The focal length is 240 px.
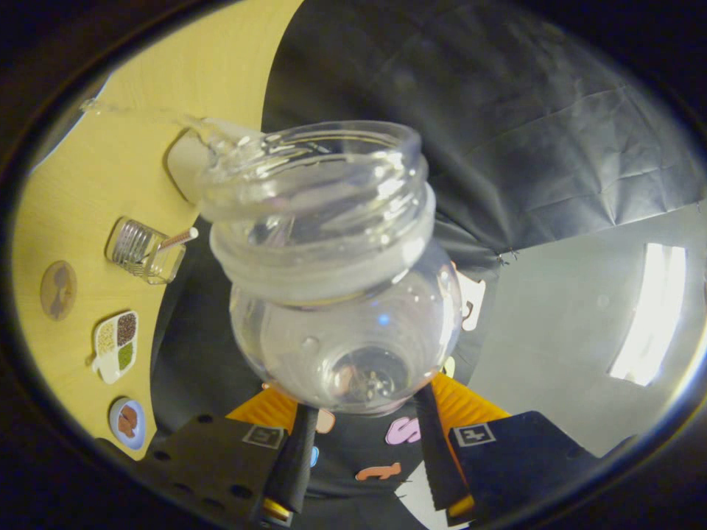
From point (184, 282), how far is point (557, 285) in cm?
181.6

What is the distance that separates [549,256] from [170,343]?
1.93 metres

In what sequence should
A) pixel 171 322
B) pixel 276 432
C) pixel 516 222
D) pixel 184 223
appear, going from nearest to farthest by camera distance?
pixel 276 432 → pixel 184 223 → pixel 171 322 → pixel 516 222

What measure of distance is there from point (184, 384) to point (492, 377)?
154.6 cm

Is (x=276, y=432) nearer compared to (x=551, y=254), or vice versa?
(x=276, y=432)

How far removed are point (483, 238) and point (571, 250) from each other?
69.8cm

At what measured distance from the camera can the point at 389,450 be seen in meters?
0.72

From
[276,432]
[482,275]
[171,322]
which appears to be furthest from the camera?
[482,275]

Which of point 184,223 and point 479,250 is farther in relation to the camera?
point 479,250

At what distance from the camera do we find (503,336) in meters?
1.20

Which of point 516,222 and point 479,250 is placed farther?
point 479,250

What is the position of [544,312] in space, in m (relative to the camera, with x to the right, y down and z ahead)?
(1.139, 0.317, 1.090)

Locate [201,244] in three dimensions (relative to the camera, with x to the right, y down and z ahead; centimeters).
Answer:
(-46.9, -7.5, 63.7)

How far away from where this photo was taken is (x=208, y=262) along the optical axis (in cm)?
63.8

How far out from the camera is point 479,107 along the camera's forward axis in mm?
460

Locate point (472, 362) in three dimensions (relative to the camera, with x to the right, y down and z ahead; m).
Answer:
(0.582, 0.552, 0.999)

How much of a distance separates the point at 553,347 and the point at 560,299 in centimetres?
33.8

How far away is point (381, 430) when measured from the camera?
73.2cm

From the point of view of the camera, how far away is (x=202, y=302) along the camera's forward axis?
0.61 m

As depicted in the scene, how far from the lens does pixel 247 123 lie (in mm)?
443

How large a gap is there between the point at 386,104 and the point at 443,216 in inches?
26.57

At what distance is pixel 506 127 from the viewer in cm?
48.8

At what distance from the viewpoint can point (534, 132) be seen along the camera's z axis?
0.45m
